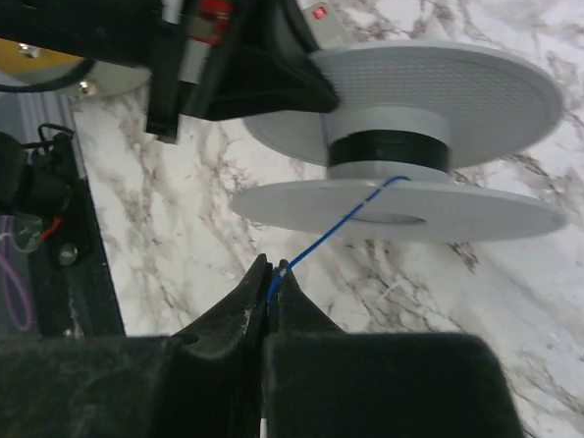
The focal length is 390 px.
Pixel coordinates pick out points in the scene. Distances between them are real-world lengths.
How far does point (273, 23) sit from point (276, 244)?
0.963 feet

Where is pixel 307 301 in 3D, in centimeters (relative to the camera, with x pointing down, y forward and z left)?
(2.1, 9.8, -0.4)

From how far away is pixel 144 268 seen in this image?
1.538 ft

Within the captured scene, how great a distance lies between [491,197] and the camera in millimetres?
172

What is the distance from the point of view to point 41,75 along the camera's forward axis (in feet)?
1.566

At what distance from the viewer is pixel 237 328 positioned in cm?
8.0

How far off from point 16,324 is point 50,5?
0.543 m

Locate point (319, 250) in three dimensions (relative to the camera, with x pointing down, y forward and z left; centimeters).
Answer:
(3.3, 39.8, -2.8)

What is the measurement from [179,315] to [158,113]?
324 millimetres

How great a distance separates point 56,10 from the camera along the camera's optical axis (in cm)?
12.2

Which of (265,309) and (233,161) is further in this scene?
(233,161)

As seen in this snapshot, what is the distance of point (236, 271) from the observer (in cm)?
42.6

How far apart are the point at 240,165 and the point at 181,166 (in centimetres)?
8.5

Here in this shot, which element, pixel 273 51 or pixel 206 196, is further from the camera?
pixel 206 196

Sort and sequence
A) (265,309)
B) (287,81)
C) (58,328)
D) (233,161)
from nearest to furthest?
(265,309), (287,81), (233,161), (58,328)

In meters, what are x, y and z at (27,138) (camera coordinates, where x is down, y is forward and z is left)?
(-0.126, 0.596, 0.415)

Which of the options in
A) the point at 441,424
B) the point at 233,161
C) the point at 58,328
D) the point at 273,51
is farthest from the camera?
the point at 58,328

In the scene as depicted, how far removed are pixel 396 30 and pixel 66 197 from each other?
0.469 metres

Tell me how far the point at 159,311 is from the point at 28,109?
0.424 m

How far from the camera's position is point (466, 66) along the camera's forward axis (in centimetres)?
17.8

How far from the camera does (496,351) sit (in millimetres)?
326

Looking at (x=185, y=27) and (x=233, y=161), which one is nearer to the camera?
(x=185, y=27)

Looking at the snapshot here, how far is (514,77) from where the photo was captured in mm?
181
